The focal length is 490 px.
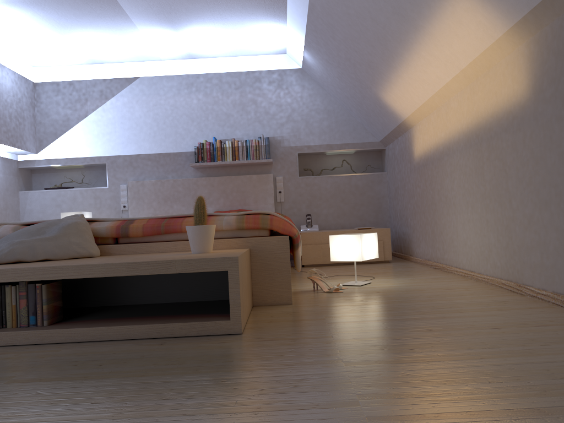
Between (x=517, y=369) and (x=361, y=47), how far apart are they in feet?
10.1

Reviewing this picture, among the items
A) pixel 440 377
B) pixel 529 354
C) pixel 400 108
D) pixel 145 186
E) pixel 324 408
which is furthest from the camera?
pixel 145 186

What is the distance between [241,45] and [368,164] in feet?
6.63

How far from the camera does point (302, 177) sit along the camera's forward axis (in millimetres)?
5607

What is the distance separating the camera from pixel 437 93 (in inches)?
138

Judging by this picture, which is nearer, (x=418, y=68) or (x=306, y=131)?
(x=418, y=68)

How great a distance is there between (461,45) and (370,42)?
1011mm

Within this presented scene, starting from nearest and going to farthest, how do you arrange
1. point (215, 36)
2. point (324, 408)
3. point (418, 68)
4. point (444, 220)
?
point (324, 408) < point (418, 68) < point (444, 220) < point (215, 36)

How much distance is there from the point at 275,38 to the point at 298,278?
9.07ft

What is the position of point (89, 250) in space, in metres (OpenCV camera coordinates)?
(-0.96, 0.20, 2.43)

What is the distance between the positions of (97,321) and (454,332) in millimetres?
1429

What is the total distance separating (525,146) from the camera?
7.89ft

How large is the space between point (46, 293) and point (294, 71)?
4270 millimetres

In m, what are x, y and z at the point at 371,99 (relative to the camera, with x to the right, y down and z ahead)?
(0.86, -1.07, 4.69)

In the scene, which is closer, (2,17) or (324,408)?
(324,408)

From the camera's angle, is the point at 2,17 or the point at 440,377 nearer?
the point at 440,377

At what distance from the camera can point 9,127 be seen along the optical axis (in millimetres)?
5075

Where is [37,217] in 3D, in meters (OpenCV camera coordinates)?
(-2.81, 0.07, 5.61)

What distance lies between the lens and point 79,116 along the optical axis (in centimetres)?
564

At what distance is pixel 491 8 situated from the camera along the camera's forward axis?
235cm

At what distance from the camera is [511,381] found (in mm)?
1224

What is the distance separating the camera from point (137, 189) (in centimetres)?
551

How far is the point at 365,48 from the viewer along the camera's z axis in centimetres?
384
